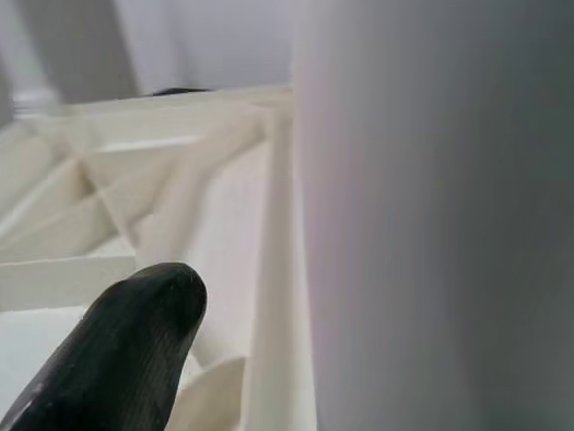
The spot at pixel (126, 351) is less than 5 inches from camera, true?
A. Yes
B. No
A
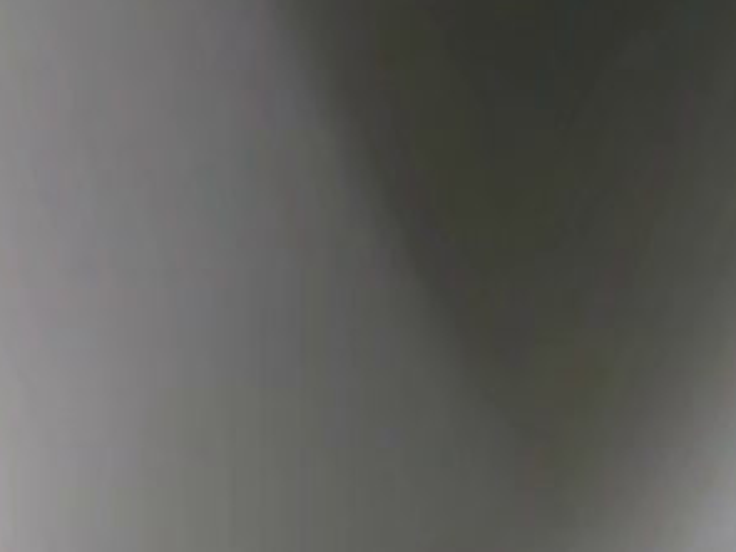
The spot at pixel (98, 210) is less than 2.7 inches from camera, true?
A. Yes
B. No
A
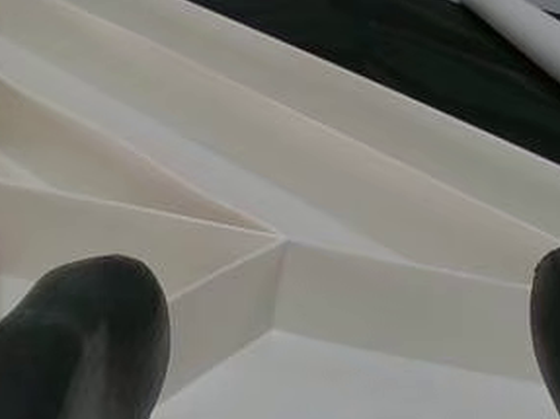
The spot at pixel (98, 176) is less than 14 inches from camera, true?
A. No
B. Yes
B
